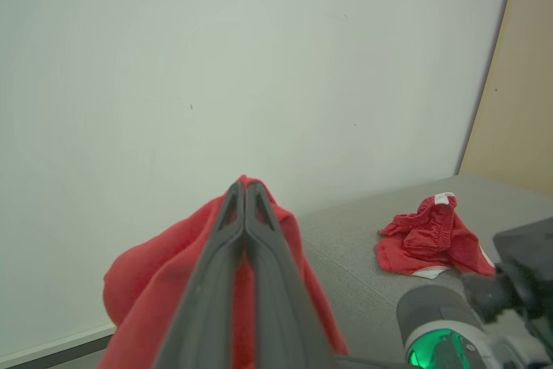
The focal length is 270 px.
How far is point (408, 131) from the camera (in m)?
1.042
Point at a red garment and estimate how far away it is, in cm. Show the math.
Pixel: (429, 243)
Endpoints: (396, 272), (469, 231)
Span in pixels = √((469 − 396)² + (272 − 231)²) = 84 px
Real span ≈ 13.8 cm
Depth = focal length × real span ÷ span in pixels = 270 × 13.8 ÷ 84 = 44.4 cm
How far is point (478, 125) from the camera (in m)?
1.114
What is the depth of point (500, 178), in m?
1.054
